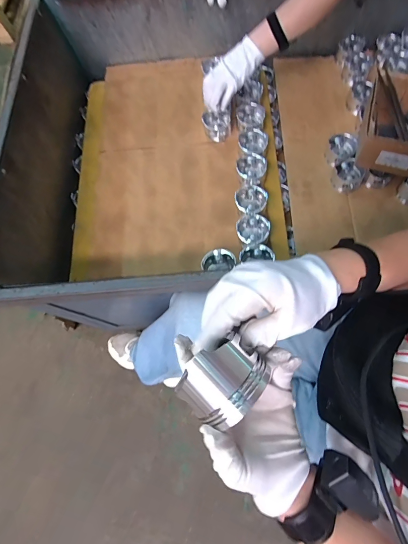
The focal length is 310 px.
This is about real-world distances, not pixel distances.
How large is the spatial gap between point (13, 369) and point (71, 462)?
1.305 ft

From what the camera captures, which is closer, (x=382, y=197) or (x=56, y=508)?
(x=382, y=197)

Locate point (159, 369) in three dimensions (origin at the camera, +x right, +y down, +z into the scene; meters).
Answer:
(-0.103, 0.246, 0.804)

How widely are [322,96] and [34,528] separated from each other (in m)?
1.576

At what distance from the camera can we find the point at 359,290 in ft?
1.005

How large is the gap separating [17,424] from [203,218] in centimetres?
103.3

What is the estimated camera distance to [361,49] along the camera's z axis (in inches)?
30.89

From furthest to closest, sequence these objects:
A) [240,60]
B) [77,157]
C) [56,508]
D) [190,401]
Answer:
1. [56,508]
2. [77,157]
3. [240,60]
4. [190,401]

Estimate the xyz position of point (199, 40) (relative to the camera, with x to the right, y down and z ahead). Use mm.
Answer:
(-5, -647, 846)

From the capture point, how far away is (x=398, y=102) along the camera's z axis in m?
0.636

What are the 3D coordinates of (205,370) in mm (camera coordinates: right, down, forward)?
(4, 78, 248)

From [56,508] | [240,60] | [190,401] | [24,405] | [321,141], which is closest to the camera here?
[190,401]

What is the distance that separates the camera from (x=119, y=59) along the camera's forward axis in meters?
0.903

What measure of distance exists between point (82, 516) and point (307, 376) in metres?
0.978

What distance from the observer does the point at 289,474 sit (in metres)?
0.282

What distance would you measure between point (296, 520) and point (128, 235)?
63.1 centimetres

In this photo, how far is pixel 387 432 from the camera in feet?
0.792

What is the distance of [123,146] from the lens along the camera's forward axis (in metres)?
0.839

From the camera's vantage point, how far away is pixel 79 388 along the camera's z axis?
1.154 meters

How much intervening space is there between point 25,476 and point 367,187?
1.400 metres

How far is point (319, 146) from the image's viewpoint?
0.747 metres

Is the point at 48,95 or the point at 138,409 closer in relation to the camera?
the point at 48,95

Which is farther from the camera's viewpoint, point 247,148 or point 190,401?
point 247,148
